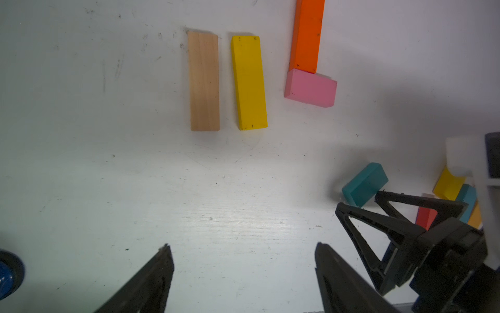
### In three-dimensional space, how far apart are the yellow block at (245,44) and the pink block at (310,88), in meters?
The straight-line distance between the yellow block at (245,44) and the pink block at (310,88) is 0.083 meters.

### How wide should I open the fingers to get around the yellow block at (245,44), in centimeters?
The true width of the yellow block at (245,44) is 3.0 centimeters.

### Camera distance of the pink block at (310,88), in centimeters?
The camera sees the pink block at (310,88) at a depth of 19.7 centimeters.

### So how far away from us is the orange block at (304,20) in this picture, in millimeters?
Measured from the camera, the orange block at (304,20) is 192 millimeters away.

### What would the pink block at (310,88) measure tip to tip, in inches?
The object referred to as the pink block at (310,88) is roughly 2.4 inches long.

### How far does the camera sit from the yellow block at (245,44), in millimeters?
Along the camera's viewing axis, the yellow block at (245,44) is 180 millimeters out.

